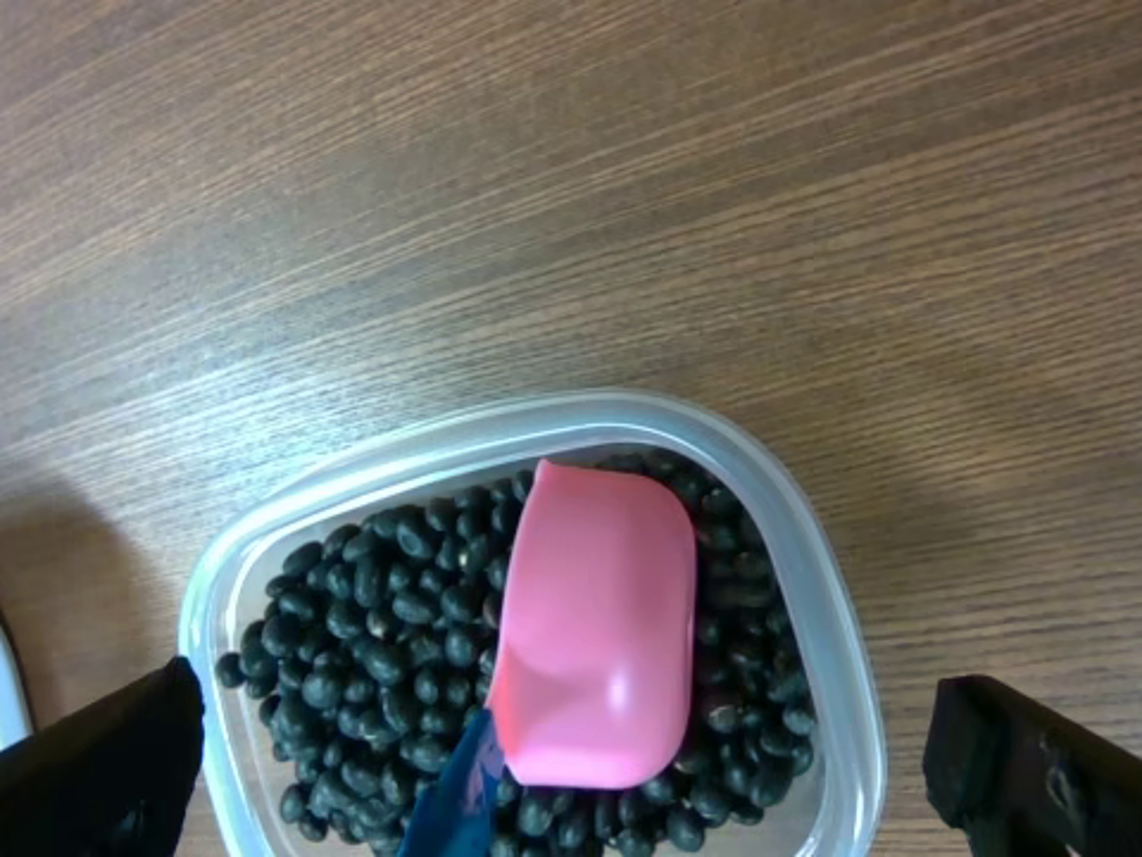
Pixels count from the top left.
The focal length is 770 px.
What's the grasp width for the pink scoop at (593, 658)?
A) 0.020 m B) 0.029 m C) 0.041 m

C

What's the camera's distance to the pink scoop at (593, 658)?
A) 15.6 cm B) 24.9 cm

A

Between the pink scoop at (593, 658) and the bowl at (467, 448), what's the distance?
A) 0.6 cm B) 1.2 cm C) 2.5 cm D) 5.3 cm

D

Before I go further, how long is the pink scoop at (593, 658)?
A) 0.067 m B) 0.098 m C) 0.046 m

A

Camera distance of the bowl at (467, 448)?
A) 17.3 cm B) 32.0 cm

A

